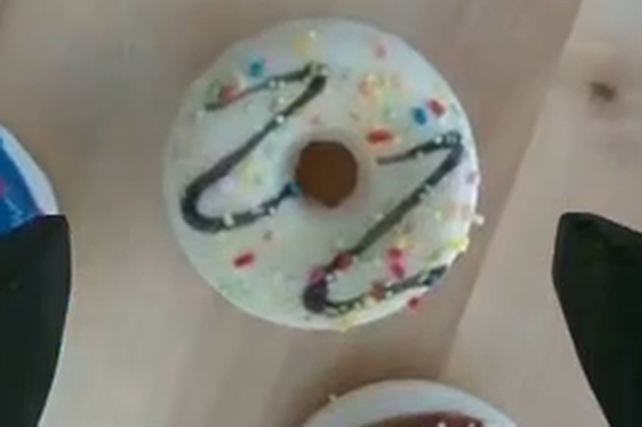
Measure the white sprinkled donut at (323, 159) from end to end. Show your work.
Physical size ≈ 4.6 cm
Edge pixels: (214, 283), (431, 66)
Size in the image = √((431 - 214)² + (283 - 66)²) = 307 px
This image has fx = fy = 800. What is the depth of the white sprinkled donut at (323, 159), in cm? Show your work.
Distance from the camera = focal length · physical size / size in the image = 800 · 4.6 / 307 = 12.0 cm
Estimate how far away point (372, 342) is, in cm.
14.1
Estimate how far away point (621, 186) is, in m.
0.14
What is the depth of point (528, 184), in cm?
13.8
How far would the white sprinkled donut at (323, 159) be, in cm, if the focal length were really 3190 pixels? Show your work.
Distance from the camera = focal length · physical size / size in the image = 3190 · 4.6 / 307 = 47.8 cm
